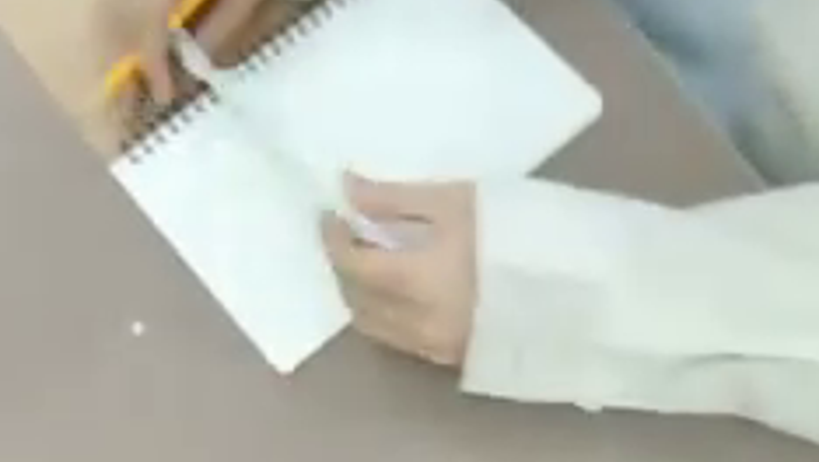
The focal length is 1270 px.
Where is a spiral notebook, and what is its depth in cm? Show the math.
Position in the image: (407, 78)
Edge pixels: (193, 274), (508, 13)
Span in the image = sqrt((508 - 193)**2 + (274 - 13)**2) = 409 px
Real span ~ 20.9 cm
Distance = focal length * real span / span in the image = 1270 * 20.9 / 409 = 64.9 cm
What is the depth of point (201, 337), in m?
0.590
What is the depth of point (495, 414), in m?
0.581
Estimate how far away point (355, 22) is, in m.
0.644
